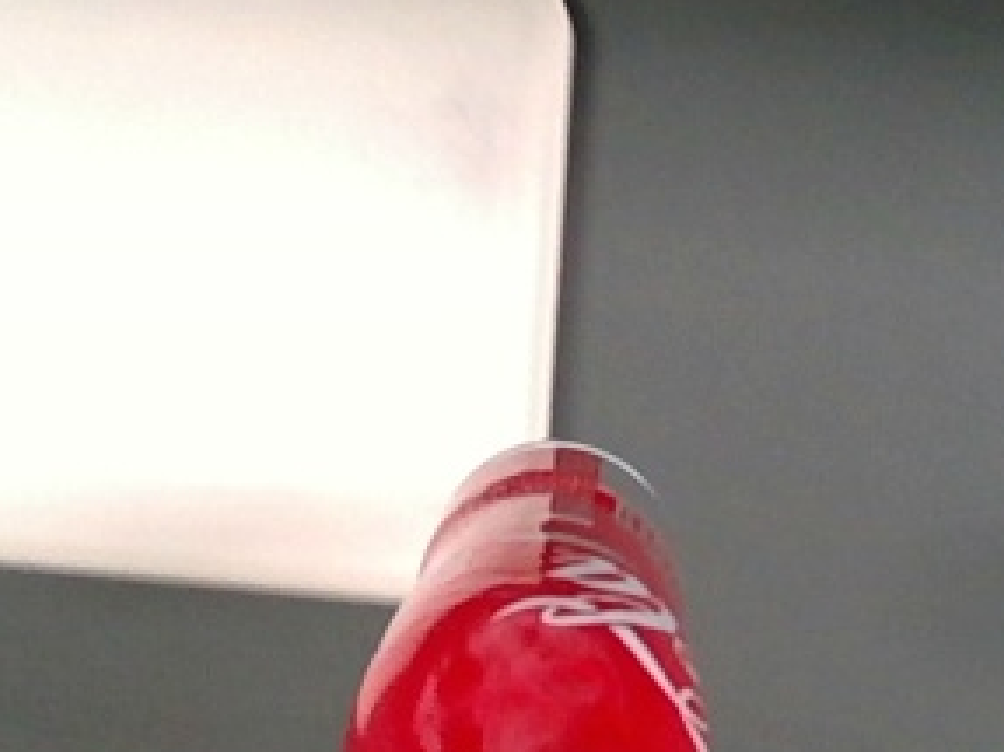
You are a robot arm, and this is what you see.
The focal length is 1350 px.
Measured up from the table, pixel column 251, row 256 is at 0.0 centimetres.
